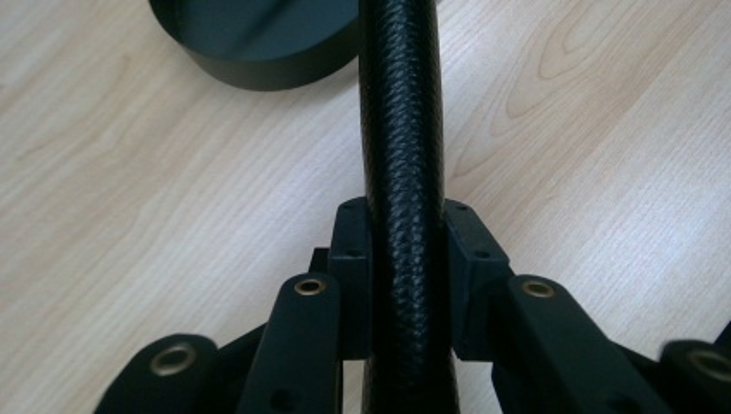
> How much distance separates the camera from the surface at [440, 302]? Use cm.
8.8cm
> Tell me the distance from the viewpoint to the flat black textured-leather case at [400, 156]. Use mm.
94mm
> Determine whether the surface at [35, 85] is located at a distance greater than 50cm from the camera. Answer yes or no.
no
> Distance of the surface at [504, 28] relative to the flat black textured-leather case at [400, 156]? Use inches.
6.9in
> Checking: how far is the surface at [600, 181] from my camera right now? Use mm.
194mm
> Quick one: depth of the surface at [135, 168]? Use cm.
23.1cm
